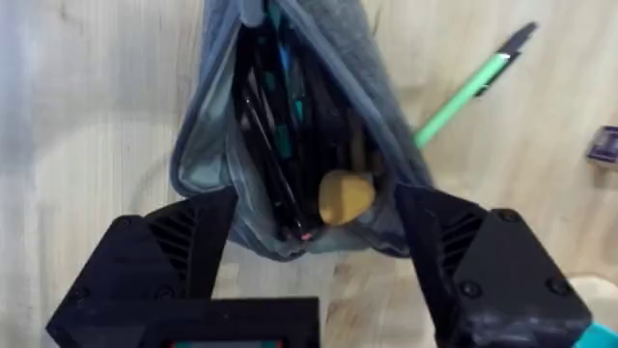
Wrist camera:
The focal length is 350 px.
The z-distance from the camera to the spot at [319, 42] is 16.6 cm.
From where the picture was taken, the spot at [136, 188] is about 26.4 cm away.
Given the spot at [101, 186] and the spot at [575, 258], the farther one from the lens is the spot at [575, 258].
The spot at [128, 154] appears at a camera distance of 25.8 cm.
The distance between the lens and the spot at [508, 199] is 29.4 cm.
Along the camera's viewing axis, the spot at [604, 266] is 31.8 cm out.
The distance from the spot at [128, 154] to the spot at [136, 188] is 2.7 cm.
The vector from the spot at [101, 186] to the spot at [575, 258] has a length of 39.8 cm.
